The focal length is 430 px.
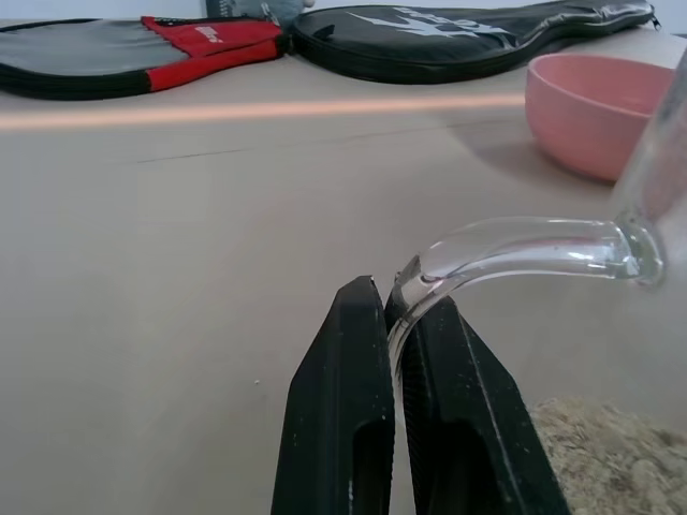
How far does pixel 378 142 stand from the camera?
0.303m

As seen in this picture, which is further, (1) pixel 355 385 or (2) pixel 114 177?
(2) pixel 114 177

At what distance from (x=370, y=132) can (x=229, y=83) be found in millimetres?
149

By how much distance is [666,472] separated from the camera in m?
0.121

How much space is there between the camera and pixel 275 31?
17.25 inches

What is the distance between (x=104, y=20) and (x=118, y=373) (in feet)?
1.437

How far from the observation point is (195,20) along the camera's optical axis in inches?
17.47

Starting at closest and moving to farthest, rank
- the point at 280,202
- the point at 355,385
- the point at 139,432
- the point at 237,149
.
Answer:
the point at 355,385, the point at 139,432, the point at 280,202, the point at 237,149

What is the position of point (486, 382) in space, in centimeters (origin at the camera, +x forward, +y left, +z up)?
(6.5, -2.2, -1.9)

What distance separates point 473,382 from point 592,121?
224 mm

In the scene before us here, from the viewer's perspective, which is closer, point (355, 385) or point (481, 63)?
point (355, 385)

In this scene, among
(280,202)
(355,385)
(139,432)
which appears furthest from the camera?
(280,202)

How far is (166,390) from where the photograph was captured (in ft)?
0.455

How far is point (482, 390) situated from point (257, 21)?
1.606 ft

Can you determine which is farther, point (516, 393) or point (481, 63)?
point (481, 63)

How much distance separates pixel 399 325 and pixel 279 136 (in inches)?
9.80

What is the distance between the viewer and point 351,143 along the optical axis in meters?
0.298

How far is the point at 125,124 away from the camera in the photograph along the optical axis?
11.66 inches

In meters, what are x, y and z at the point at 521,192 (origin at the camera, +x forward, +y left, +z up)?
(0.261, -0.109, 0.041)

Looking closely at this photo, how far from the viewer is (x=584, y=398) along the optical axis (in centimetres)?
13.8

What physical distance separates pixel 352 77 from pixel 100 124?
0.228 meters

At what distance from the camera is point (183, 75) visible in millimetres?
357

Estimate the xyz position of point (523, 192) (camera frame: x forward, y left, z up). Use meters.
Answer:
(0.261, -0.110, 0.041)
